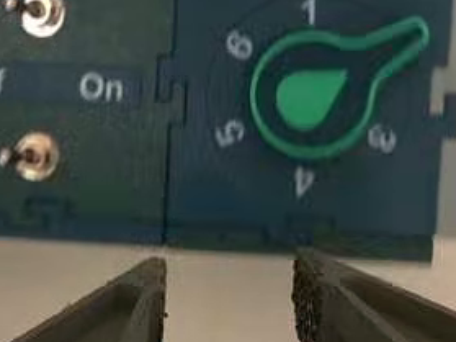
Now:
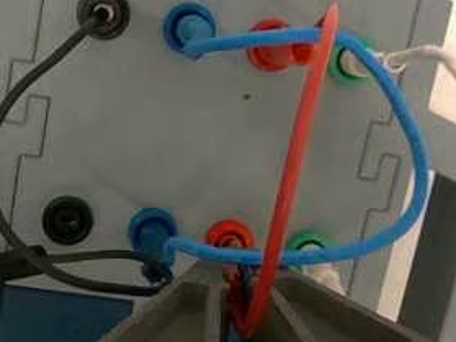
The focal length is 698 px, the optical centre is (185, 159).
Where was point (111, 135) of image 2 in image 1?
out of view
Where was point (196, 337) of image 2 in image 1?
on the gripper
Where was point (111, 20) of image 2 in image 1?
out of view
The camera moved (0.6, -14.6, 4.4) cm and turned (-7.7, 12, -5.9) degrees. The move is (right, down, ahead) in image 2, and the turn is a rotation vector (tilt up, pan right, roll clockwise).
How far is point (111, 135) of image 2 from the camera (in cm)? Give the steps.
Same point in image 1: out of view, so can't triangulate
Depth ≈ 18.9 cm
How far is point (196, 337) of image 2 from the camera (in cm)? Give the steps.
Same point in image 1: it moves with the camera, so can't triangulate
Depth ≈ 9.6 cm
